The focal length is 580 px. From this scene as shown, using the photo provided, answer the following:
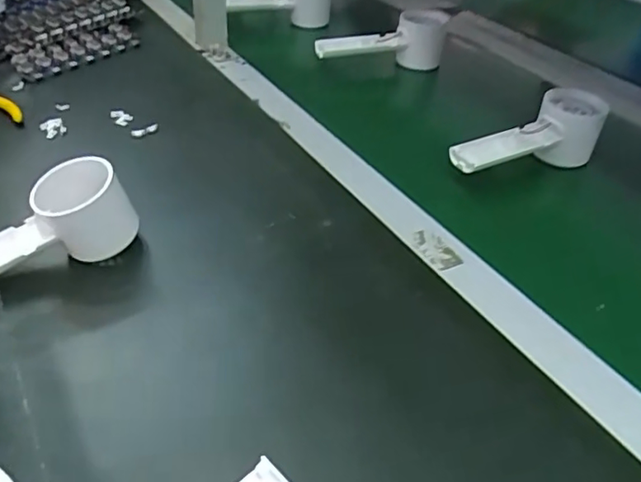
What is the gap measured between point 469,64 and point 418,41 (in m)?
0.07

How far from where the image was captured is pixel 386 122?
30.47 inches

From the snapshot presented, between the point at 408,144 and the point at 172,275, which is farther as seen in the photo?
the point at 408,144

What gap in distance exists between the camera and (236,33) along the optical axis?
77.6cm

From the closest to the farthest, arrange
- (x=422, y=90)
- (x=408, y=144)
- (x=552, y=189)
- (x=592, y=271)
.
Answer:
(x=552, y=189) → (x=592, y=271) → (x=422, y=90) → (x=408, y=144)

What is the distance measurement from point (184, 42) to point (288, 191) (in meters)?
0.33

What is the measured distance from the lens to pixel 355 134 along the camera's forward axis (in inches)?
31.51

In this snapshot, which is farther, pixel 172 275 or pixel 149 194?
pixel 149 194

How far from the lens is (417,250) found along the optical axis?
43.4 centimetres

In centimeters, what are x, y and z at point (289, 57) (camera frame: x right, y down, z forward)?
(-4.2, -24.6, 77.8)

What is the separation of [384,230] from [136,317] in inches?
7.67

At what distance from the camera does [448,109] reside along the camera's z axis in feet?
2.48

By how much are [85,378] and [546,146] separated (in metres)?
0.41

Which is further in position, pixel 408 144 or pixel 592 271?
pixel 408 144

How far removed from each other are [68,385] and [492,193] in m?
0.42

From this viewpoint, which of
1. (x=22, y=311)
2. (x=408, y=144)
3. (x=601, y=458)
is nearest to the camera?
(x=601, y=458)

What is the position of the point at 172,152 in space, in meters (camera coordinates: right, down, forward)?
(-0.135, -0.081, 0.530)

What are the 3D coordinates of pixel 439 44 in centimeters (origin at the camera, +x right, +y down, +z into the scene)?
(13.7, -22.6, 66.9)

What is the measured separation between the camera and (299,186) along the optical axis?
1.592 feet

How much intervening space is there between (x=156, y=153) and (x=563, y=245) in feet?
1.40

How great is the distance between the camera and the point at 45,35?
2.167 ft

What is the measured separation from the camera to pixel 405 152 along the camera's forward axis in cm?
83.0

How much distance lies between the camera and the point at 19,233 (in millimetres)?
406
